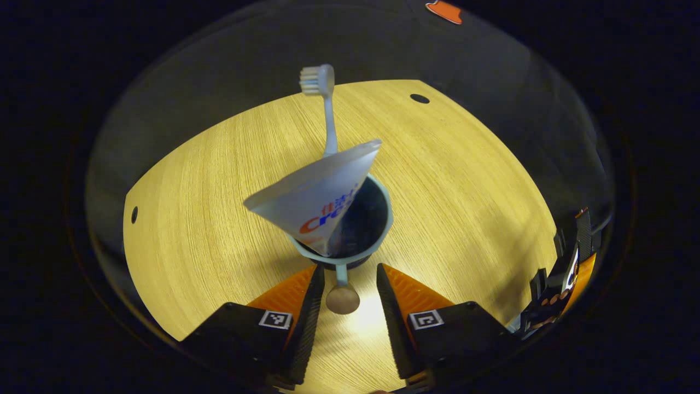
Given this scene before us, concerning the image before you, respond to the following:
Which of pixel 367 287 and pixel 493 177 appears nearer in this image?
pixel 367 287

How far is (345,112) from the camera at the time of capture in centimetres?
34.6

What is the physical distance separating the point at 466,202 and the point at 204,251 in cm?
48.4

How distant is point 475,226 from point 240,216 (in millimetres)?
403

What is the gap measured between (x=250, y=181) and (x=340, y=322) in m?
0.290

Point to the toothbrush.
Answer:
(326, 110)

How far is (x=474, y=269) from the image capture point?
0.216 meters

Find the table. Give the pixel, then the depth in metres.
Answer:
(465,191), 0.277 metres

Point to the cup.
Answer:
[377, 219]

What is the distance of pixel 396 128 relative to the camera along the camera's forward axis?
1.091 ft

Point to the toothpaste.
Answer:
[312,203]

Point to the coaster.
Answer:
[333, 266]

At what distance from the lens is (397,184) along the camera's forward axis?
0.279 metres

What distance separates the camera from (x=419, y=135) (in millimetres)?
328

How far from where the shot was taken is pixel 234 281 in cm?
20.4

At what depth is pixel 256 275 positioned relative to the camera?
0.694ft

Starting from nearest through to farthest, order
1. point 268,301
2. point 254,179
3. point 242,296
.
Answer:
point 268,301 → point 242,296 → point 254,179

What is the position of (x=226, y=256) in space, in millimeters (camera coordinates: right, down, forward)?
(-200, 106, 220)

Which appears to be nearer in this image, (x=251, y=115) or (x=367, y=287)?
(x=367, y=287)

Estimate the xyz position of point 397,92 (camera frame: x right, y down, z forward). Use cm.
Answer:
(14.0, -35.4, 40.3)

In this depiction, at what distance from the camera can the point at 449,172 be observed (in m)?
0.295

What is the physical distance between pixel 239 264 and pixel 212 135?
364 mm
